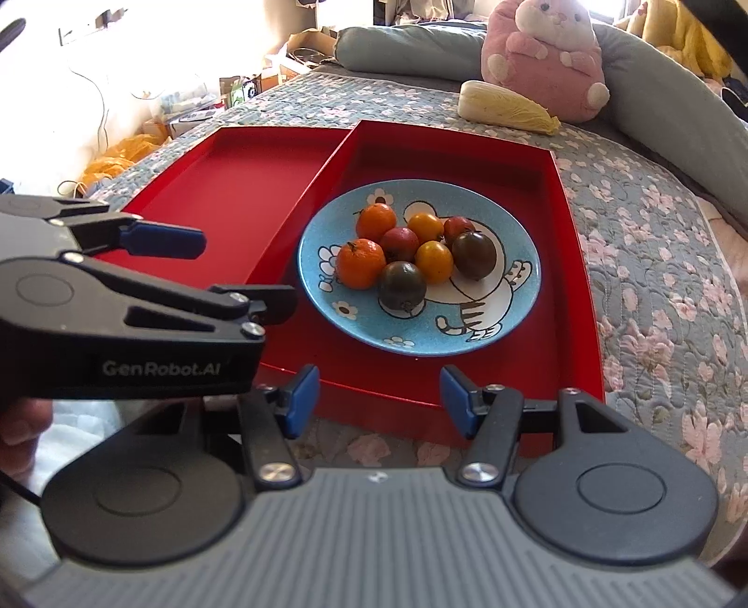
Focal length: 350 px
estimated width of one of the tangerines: 38 mm
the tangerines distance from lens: 268 mm
